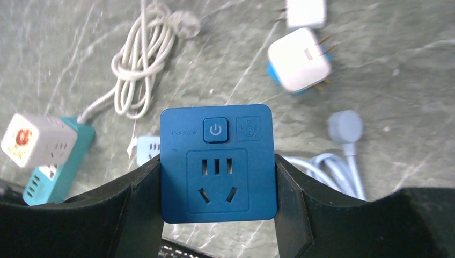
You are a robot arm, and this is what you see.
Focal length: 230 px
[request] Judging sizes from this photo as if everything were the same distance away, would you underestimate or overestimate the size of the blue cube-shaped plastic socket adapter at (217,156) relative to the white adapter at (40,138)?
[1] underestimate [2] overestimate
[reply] 2
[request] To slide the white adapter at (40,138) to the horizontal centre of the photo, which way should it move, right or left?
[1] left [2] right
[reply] 2
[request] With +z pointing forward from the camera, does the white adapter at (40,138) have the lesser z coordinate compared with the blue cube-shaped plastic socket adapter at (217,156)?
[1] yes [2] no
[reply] 2
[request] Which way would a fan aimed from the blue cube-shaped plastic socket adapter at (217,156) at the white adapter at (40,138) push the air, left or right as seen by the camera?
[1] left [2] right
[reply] 1
